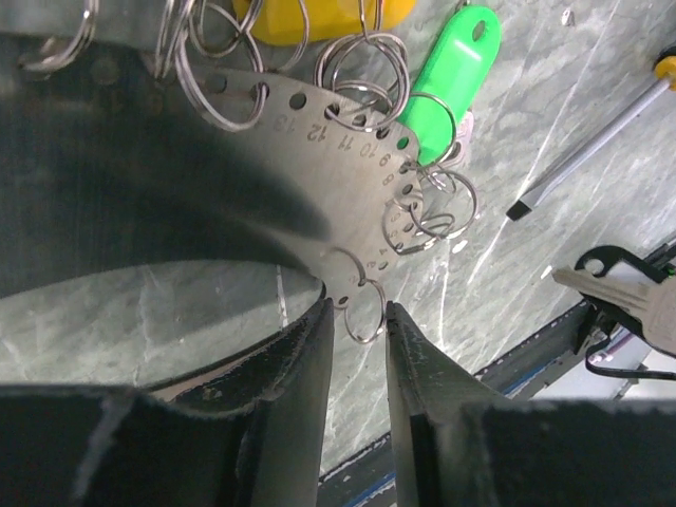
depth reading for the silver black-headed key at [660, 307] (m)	0.135
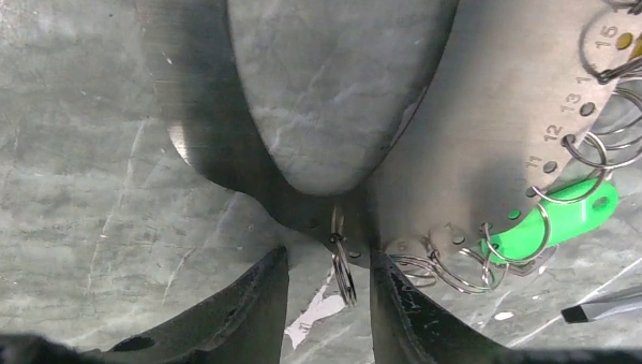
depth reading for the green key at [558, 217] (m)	0.151
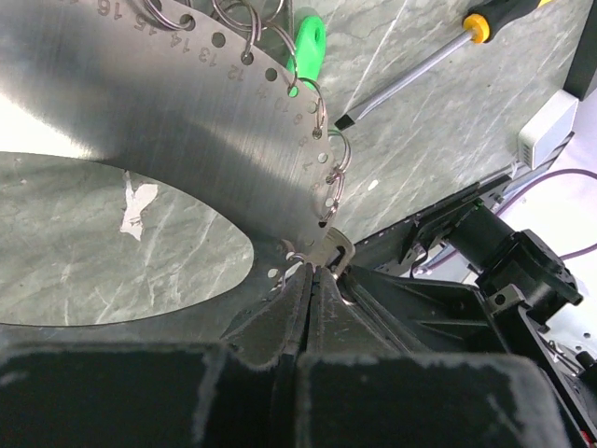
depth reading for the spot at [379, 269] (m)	0.432
